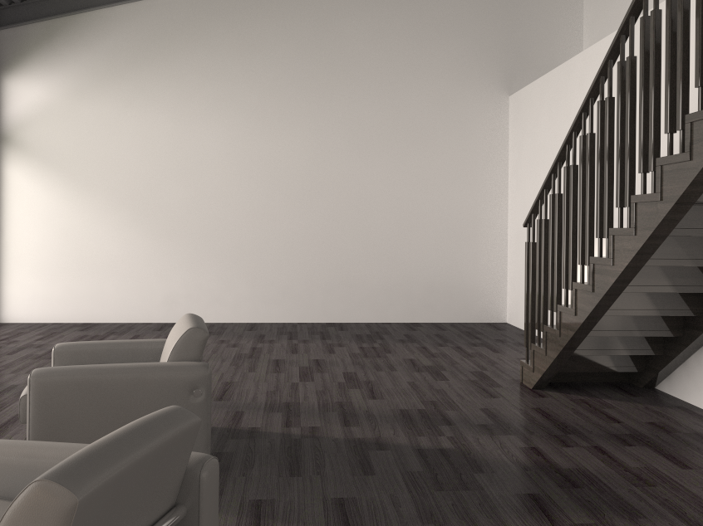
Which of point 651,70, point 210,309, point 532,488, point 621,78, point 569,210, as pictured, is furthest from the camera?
point 210,309

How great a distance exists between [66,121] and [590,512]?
318 inches

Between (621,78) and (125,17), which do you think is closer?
(621,78)

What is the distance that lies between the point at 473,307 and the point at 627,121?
231 inches

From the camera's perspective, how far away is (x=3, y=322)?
926cm

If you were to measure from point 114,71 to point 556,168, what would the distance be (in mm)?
6254

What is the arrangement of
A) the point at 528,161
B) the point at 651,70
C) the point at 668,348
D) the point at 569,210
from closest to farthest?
1. the point at 651,70
2. the point at 569,210
3. the point at 668,348
4. the point at 528,161

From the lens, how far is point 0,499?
2205 mm

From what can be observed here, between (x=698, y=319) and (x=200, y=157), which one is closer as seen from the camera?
(x=698, y=319)

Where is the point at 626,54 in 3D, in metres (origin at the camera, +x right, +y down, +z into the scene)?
(2.35, -1.79, 6.19)

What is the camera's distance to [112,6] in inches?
361

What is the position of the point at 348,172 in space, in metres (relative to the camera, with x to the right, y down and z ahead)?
(-0.04, -1.17, 9.51)

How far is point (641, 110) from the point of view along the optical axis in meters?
3.84

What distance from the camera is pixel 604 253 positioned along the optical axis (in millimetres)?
6675

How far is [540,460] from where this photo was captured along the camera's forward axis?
3.92 m

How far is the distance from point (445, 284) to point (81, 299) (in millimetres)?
4639

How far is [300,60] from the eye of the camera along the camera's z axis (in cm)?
939

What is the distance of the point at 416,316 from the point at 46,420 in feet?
21.7

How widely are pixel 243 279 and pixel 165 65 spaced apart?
2.88 meters

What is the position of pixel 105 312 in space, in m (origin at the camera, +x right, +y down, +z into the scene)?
(-3.09, 0.62, 9.36)

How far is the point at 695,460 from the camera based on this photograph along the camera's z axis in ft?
12.9

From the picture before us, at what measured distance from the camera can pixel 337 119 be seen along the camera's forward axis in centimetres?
946

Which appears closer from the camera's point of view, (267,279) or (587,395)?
(587,395)
